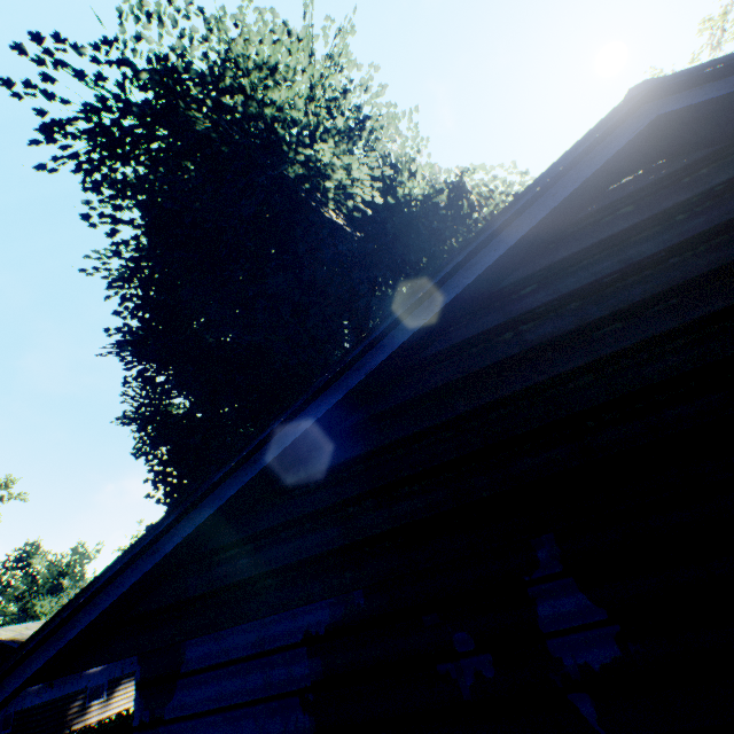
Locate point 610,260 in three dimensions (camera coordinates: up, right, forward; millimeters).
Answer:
(759, 1744, 2627)

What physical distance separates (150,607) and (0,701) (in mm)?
1098

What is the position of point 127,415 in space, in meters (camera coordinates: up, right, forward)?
(-3.31, -16.23, 24.91)

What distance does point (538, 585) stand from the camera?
2.11 meters

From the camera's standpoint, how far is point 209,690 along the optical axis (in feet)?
8.80

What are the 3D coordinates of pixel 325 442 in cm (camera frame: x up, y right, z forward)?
(-62, -35, 305)

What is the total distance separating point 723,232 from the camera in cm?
239

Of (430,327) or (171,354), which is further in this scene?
(171,354)

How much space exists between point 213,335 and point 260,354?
6.77ft

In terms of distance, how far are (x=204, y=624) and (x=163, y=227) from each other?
1385 centimetres

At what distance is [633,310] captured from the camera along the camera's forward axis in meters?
2.44

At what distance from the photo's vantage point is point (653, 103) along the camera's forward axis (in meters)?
2.37

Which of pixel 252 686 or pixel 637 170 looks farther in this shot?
pixel 637 170

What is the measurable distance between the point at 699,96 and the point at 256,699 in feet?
15.9

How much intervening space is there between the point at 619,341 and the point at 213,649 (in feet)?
12.0

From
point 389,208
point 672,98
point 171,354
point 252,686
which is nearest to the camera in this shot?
point 672,98

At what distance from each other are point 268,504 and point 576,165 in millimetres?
3372

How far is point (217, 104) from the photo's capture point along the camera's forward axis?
8562 mm

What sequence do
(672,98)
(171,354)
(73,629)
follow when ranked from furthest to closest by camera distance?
(171,354) → (73,629) → (672,98)

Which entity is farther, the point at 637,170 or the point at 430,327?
the point at 637,170

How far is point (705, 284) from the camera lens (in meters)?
2.32

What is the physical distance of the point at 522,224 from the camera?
96.0 inches

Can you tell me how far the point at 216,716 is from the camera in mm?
2594
